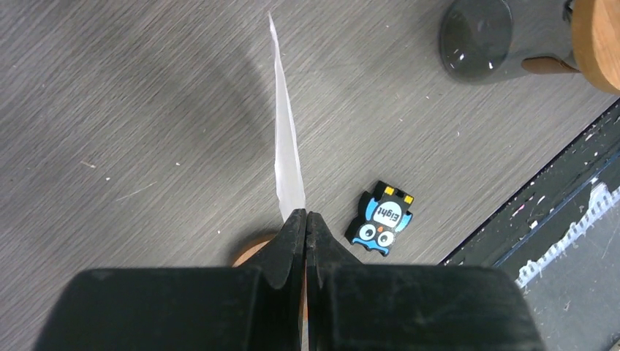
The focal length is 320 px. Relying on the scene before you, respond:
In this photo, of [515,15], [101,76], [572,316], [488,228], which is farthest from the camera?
[572,316]

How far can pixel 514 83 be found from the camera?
33.0cm

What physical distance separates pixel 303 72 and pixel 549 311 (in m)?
0.49

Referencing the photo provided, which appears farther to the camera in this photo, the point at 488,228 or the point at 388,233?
the point at 488,228

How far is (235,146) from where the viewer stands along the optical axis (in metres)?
0.28

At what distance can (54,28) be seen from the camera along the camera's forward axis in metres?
0.22

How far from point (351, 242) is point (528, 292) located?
0.972ft

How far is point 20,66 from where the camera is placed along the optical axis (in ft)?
0.73

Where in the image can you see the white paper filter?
(286, 145)

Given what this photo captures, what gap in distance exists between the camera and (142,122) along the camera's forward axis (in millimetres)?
253

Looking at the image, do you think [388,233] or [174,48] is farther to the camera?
[388,233]

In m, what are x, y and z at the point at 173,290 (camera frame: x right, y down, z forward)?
(-0.014, 0.012, 0.032)

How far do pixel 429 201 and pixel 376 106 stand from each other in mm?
125

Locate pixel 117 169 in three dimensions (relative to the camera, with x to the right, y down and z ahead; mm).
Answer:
(-158, -7, 258)

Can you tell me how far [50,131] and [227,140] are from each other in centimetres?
13.2

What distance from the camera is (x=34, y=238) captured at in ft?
0.84

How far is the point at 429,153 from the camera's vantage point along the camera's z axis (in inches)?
12.93

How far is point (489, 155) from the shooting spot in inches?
13.73
